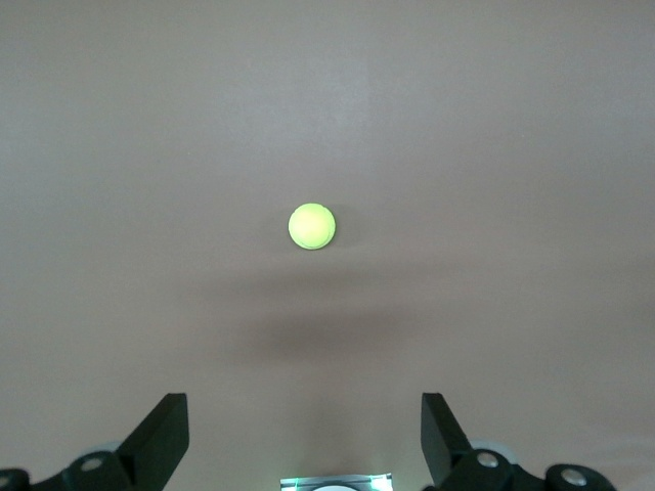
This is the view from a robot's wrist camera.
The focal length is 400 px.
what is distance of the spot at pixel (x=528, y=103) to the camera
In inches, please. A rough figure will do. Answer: 22
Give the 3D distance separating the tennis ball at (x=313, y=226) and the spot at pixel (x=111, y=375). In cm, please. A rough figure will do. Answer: 42
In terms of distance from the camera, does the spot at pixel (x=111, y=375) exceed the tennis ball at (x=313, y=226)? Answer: Yes
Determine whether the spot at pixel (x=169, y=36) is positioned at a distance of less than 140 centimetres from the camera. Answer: Yes
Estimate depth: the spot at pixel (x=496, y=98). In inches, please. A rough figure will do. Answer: 22
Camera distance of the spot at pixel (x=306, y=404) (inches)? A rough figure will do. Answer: 26
